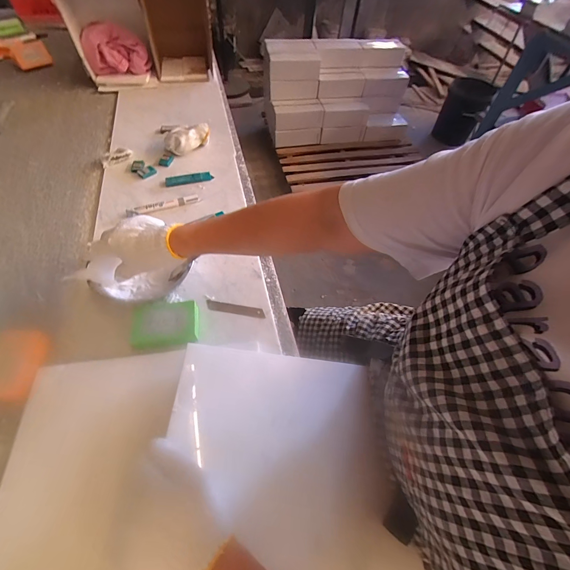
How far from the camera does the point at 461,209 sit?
0.248 metres

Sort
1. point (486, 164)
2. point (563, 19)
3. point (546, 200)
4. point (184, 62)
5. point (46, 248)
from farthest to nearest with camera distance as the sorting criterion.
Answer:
point (563, 19) > point (184, 62) > point (46, 248) > point (486, 164) > point (546, 200)

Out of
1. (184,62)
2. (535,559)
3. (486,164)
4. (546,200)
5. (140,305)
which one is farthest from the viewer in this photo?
(184,62)

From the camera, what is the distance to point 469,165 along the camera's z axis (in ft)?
0.784

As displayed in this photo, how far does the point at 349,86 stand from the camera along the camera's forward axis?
6.091ft

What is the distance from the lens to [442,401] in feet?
0.709

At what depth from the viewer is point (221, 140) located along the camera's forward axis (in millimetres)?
763

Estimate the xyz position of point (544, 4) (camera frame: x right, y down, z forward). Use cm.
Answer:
(135.6, -146.9, 153.0)

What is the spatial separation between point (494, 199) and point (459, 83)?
8.286 feet

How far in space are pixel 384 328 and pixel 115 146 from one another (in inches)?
29.13

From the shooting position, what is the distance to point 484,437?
0.611 feet

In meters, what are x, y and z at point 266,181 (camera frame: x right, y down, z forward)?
(-0.108, -0.623, 1.759)

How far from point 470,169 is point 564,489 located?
21.9 cm

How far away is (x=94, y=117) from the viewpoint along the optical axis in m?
0.796

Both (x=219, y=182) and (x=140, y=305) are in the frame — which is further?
(x=219, y=182)

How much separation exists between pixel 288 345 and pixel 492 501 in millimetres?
316

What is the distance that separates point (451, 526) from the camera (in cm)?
20.4

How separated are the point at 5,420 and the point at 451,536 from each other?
0.521 m

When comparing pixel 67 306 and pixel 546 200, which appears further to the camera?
pixel 67 306

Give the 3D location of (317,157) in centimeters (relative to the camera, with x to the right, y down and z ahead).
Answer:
(20.5, -81.1, 187.0)

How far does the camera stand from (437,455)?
221mm

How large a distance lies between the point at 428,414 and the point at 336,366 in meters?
0.202

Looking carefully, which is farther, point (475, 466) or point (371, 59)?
point (371, 59)
